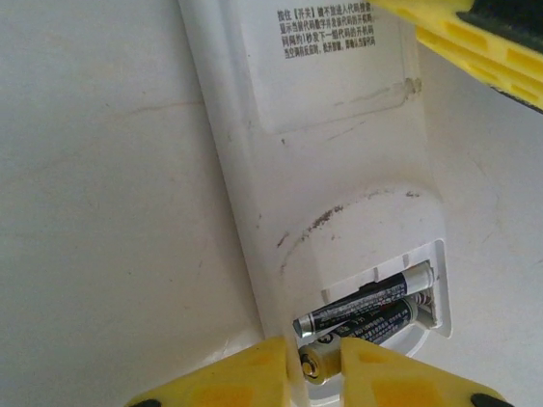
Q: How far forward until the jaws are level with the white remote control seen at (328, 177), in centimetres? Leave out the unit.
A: 1.3
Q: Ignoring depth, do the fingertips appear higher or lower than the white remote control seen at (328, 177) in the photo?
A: lower
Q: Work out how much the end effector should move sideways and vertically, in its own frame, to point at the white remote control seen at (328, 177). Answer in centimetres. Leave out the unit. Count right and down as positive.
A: 0.3, -4.2
